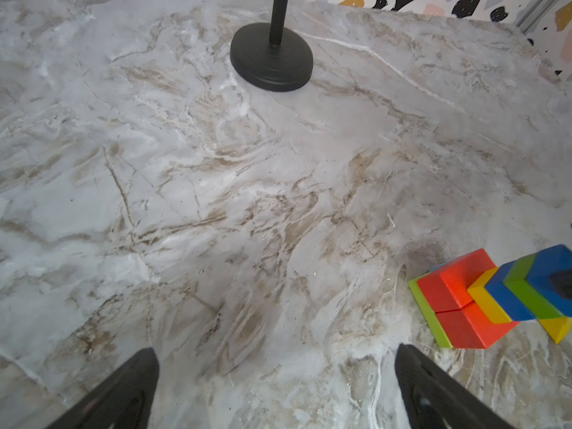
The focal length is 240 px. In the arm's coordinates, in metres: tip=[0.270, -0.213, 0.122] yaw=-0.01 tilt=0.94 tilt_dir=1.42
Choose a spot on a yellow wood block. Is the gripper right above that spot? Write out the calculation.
Yellow wood block: at (493, 311)
Spot straight below the gripper: (249, 360)
Error right in the picture ≈ 0.183 m
Error up in the picture ≈ 0.030 m
Picture right, in the arm's axes = (cos(yaw), sin(yaw)) = (cos(-0.01), sin(-0.01)) = (1.000, -0.010)
Picture up, in the arm's axes = (-sin(yaw), cos(yaw)) = (0.010, 1.000)
Move = error right · picture right + error up · picture up = 0.183 · (1.000, -0.010) + 0.030 · (0.010, 1.000) = (0.183, 0.028) m
Target = tip + move = (0.270, -0.213) + (0.183, 0.028) = (0.453, -0.185) m
Length of the move = √(0.183² + 0.028²) = 0.185 m
Lined up (within 0.02 m)? 0.185 ≥ 0.02, so no
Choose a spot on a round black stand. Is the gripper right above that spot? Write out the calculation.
Round black stand: at (272, 58)
Spot straight below the gripper: (249, 360)
Error right in the picture ≈ 0.011 m
Error up in the picture ≈ 0.324 m
Picture right, in the arm's axes = (cos(yaw), sin(yaw)) = (cos(-0.01), sin(-0.01)) = (1.000, -0.010)
Picture up, in the arm's axes = (-sin(yaw), cos(yaw)) = (0.010, 1.000)
Move = error right · picture right + error up · picture up = 0.011 · (1.000, -0.010) + 0.324 · (0.010, 1.000) = (0.014, 0.324) m
Target = tip + move = (0.270, -0.213) + (0.014, 0.324) = (0.284, 0.111) m
Length of the move = √(0.014² + 0.324²) = 0.324 m
Lined up (within 0.02 m)? 0.324 ≥ 0.02, so no
